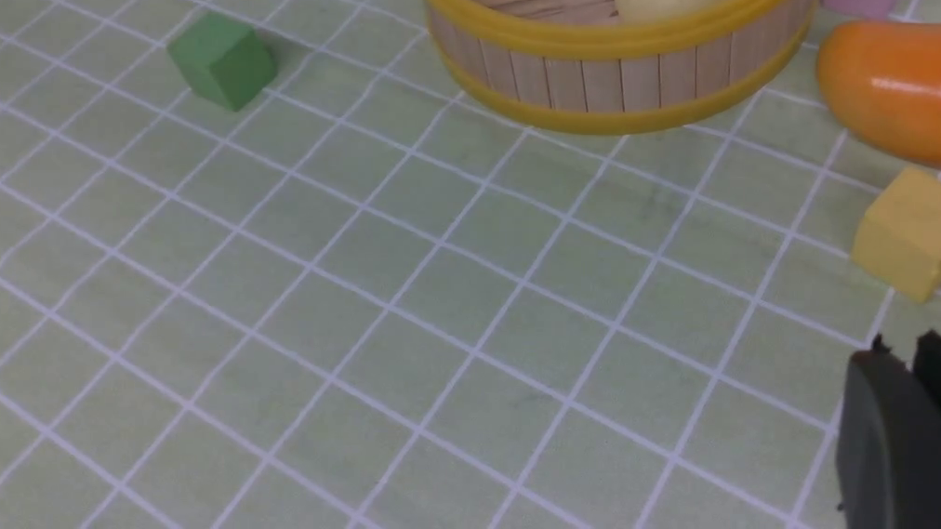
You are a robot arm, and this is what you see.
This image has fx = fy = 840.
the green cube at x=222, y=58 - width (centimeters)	4.9
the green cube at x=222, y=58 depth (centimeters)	44.7
